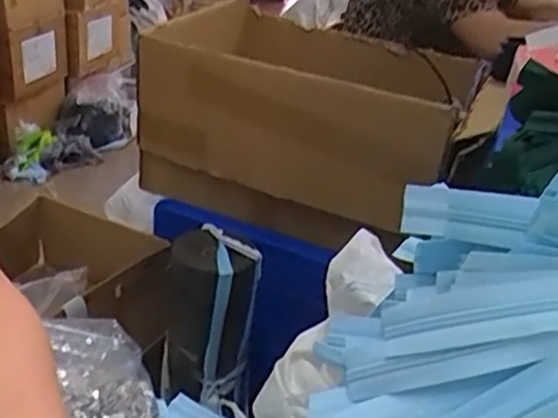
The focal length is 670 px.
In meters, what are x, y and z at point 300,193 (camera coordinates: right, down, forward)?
(0.033, -0.024, 1.045)

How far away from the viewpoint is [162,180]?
119.1cm

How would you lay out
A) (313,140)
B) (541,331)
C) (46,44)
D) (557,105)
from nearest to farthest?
(541,331) < (557,105) < (313,140) < (46,44)

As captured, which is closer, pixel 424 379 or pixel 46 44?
pixel 424 379

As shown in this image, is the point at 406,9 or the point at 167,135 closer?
the point at 167,135

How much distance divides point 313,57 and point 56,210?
570 mm

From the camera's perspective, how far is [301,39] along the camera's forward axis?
1.32 m

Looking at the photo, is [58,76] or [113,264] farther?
[58,76]

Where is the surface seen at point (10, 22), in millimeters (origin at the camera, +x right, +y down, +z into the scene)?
(-763, -531, 1914)

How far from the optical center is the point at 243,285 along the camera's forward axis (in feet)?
3.39

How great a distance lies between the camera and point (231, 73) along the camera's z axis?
1.03 metres

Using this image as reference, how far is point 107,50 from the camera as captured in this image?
228.9 centimetres

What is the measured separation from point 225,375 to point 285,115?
1.395 feet

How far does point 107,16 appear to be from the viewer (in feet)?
7.39

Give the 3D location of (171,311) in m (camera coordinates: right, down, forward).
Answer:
(-0.169, 0.162, 1.057)

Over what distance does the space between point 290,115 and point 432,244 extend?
57.6 centimetres

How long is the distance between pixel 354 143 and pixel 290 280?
0.28 m

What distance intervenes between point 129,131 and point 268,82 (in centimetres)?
133.6

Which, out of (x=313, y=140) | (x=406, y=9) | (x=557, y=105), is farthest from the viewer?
(x=406, y=9)

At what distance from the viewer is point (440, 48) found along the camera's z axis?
1202 millimetres

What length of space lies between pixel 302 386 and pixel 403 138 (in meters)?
0.42

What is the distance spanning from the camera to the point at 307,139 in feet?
3.33

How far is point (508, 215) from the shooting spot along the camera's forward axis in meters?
0.44
